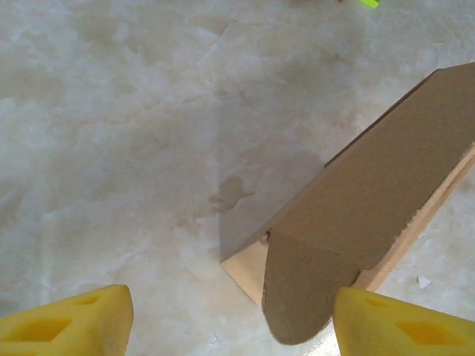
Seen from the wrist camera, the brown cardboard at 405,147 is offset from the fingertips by 9 cm right.
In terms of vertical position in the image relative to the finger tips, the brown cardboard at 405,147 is further up.
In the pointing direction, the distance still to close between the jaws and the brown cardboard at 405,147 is 8 cm.
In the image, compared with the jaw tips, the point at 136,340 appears lower.
